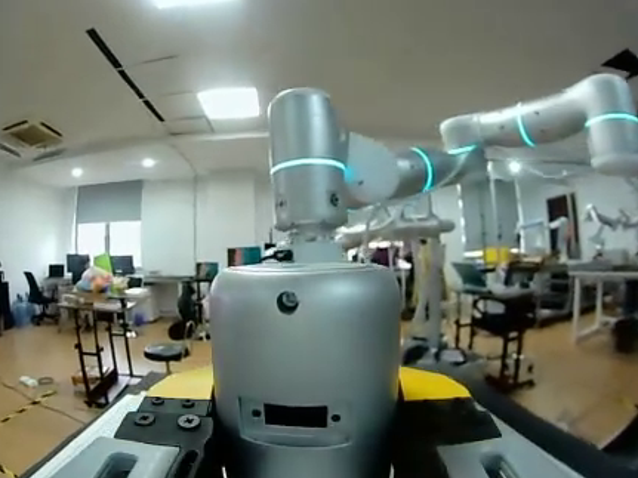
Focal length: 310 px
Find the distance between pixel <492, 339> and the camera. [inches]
112.4 inches.
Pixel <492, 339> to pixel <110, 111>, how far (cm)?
479.2 centimetres.
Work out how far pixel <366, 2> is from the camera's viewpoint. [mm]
1648 millimetres.
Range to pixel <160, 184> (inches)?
189.1 inches.
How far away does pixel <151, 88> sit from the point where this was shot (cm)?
242.0 centimetres.
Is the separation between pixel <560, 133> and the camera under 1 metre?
Yes.
